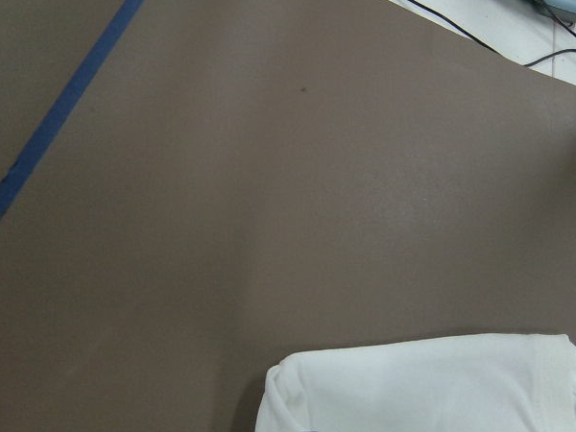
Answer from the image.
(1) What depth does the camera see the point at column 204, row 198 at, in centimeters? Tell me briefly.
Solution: Its depth is about 24.8 cm.
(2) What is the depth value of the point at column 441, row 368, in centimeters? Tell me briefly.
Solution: It's 24.8 cm away.
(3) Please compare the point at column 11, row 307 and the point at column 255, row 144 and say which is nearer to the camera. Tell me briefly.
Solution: It's the point at column 11, row 307.
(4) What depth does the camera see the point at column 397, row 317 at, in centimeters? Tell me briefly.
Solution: Maybe 25.3 cm.
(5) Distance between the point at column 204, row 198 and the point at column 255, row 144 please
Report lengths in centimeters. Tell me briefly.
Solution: 4.8 cm
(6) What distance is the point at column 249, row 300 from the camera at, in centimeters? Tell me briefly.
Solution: 23.3 cm, roughly.
